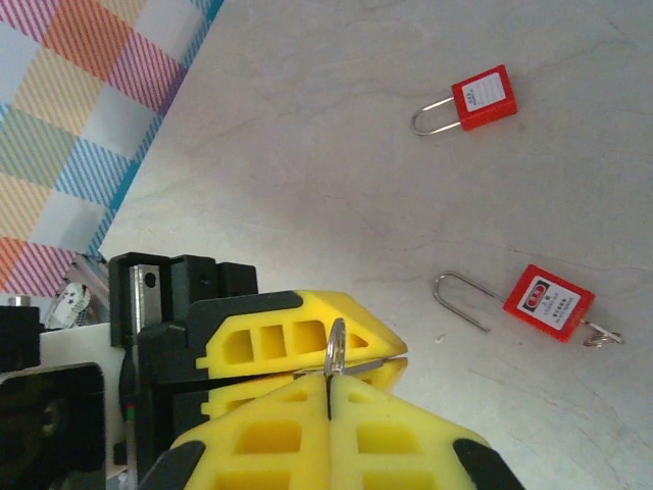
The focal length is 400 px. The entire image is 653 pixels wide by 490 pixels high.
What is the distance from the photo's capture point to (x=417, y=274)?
1.141 feet

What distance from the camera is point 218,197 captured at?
0.503 meters

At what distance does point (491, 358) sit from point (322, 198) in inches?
8.62

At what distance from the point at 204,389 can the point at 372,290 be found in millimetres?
247

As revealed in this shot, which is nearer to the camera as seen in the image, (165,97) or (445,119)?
(445,119)

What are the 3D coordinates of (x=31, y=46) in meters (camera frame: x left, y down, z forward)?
(0.364, -0.250, 0.498)

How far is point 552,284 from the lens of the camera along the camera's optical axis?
27.5cm

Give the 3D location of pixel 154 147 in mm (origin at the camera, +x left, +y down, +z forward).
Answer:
(252, -149, 603)

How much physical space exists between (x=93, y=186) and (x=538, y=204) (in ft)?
2.018

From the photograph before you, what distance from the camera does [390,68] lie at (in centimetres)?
41.3

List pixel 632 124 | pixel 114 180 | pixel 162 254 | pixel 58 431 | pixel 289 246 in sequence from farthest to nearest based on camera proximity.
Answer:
1. pixel 114 180
2. pixel 162 254
3. pixel 289 246
4. pixel 632 124
5. pixel 58 431

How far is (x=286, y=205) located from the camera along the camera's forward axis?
44.3 cm

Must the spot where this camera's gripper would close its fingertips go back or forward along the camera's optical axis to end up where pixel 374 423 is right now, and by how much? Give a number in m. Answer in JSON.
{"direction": "back", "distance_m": 0.023}

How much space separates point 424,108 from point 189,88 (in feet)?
1.241

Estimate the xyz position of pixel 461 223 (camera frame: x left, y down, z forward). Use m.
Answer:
(-0.118, -0.020, 0.338)

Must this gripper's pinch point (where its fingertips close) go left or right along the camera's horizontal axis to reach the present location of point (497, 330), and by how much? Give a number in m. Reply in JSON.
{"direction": "right", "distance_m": 0.133}

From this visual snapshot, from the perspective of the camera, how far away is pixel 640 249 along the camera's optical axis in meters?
0.271

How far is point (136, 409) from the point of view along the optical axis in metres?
0.134

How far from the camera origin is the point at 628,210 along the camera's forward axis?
279 mm

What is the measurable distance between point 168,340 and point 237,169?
38.7 centimetres

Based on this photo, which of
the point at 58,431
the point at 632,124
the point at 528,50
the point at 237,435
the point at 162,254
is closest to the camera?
the point at 237,435

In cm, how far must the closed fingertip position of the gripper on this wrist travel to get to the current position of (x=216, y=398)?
5.0

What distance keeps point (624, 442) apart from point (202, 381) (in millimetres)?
272

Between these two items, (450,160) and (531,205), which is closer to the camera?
(531,205)

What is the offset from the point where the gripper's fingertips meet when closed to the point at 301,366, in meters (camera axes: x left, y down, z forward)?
(0.008, 0.003, 0.033)

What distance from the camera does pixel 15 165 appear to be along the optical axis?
537 mm
